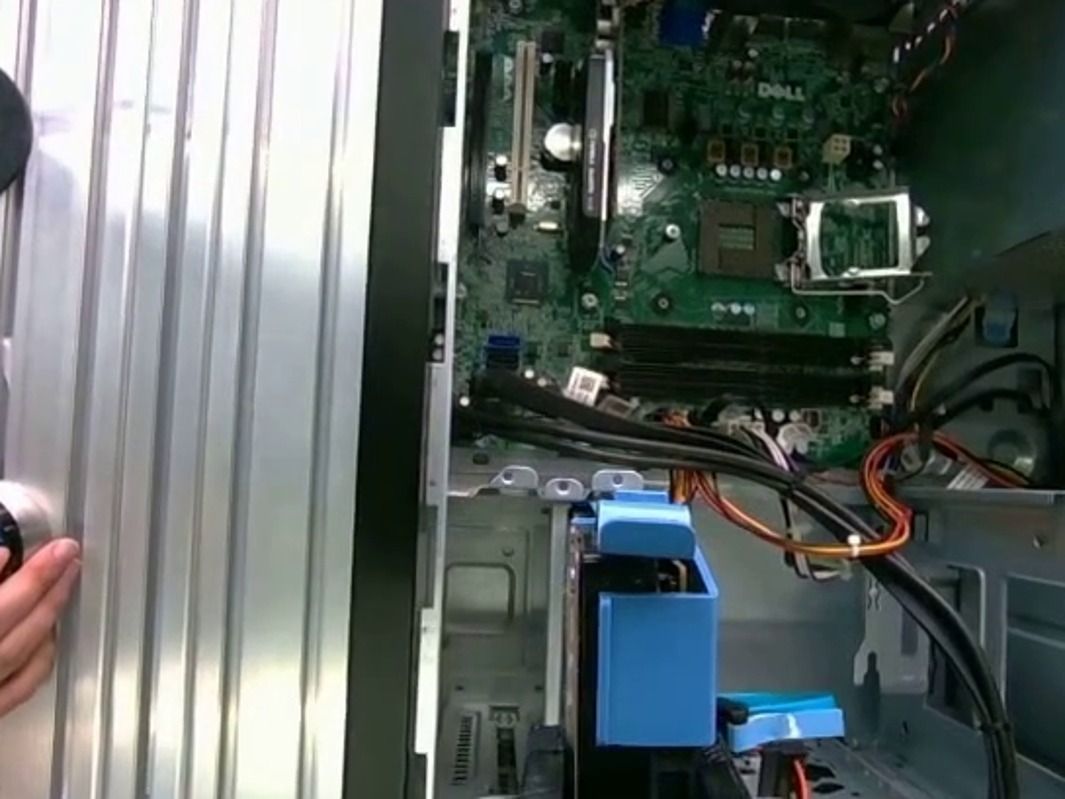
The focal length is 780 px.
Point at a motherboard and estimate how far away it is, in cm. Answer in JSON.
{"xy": [632, 249], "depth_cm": 40.4}
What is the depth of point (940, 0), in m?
0.386
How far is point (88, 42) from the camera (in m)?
0.396
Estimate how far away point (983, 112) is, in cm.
35.1
